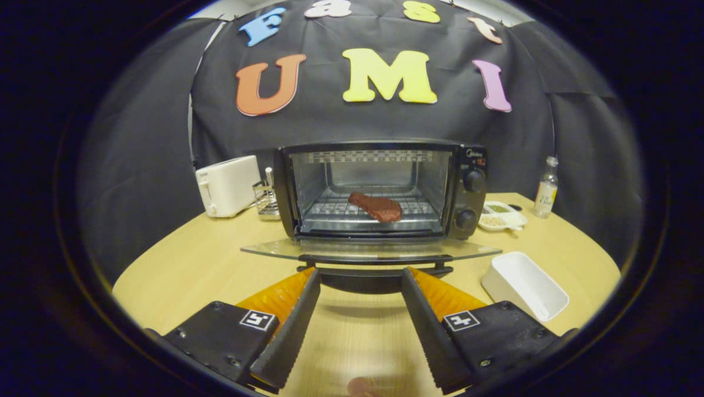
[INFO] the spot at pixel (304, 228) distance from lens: 327 millimeters
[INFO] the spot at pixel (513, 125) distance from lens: 538 millimeters
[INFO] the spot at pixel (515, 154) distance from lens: 583 millimeters
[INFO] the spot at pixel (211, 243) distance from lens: 326 millimeters
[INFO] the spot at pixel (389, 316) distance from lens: 172 millimeters
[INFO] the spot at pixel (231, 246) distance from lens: 324 millimeters
